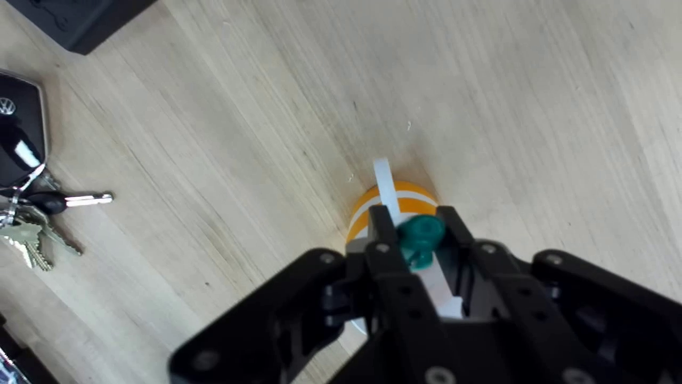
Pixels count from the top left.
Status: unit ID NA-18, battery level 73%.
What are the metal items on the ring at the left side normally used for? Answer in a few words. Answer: Opening locks
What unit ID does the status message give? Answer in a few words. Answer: NA-18
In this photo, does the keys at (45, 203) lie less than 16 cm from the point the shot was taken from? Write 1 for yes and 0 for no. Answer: 0
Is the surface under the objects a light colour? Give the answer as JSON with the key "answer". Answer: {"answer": "yes"}
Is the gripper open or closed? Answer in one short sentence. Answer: The gripper is closed around a green object.
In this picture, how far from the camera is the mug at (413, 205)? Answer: about 22.6 cm
